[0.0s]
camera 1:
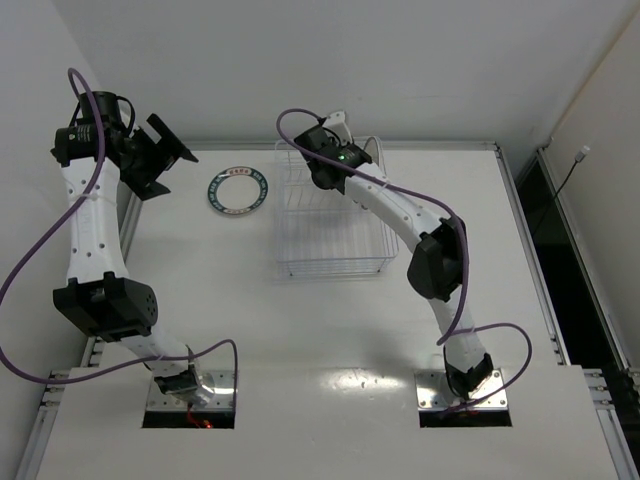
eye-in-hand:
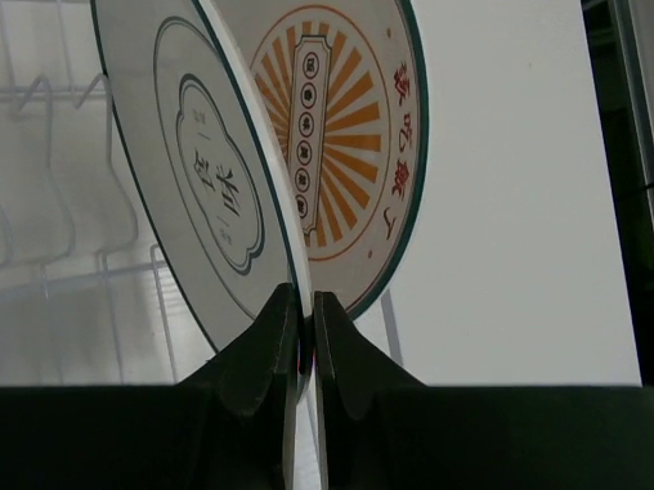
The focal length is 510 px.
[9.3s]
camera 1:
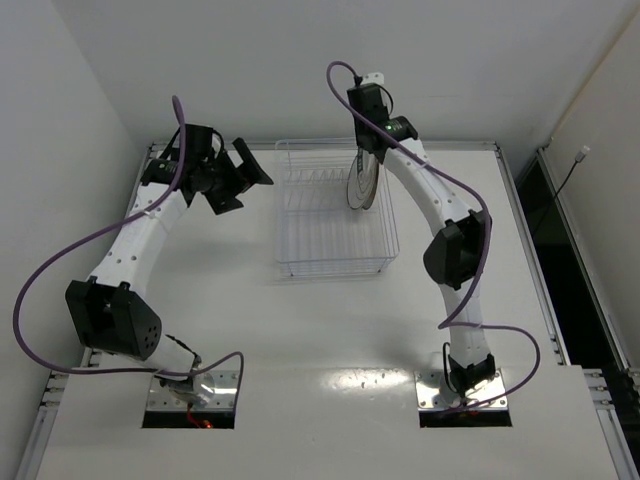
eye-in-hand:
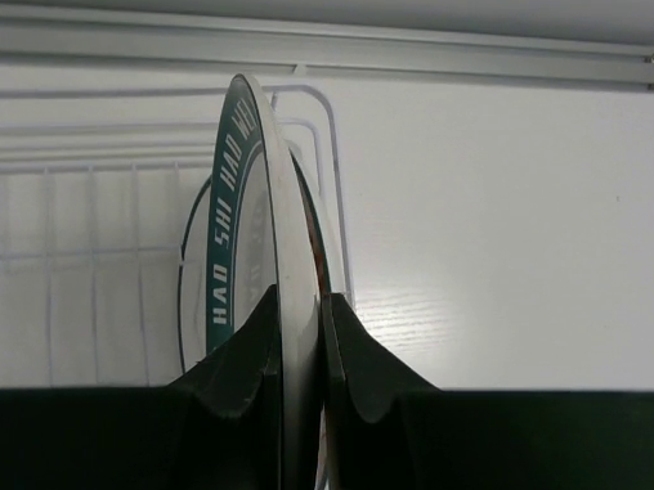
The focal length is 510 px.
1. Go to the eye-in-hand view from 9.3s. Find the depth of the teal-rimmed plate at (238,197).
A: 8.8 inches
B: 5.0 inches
A
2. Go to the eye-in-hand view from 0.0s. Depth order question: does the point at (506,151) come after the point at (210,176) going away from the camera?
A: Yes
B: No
A
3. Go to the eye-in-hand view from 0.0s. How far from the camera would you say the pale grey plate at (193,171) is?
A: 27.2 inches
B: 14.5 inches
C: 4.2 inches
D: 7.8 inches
D
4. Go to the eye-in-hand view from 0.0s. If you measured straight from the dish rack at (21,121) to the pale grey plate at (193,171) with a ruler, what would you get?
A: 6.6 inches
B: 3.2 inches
A
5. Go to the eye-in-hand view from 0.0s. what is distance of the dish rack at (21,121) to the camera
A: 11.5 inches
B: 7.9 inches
A
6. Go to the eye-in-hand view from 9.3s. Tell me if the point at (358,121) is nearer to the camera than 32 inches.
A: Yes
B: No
A
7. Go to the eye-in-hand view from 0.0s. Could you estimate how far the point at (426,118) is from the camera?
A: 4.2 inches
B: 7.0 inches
B
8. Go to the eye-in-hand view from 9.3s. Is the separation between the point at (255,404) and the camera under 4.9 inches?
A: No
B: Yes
B
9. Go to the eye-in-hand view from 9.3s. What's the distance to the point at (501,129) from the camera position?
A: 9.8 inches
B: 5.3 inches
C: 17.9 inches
C
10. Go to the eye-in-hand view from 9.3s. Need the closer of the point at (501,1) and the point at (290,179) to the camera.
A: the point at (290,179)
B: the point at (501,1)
A
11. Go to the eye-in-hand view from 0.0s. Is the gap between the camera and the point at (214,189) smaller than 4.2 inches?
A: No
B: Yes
A
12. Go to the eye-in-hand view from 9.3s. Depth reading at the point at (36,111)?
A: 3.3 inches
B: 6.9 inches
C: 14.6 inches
C
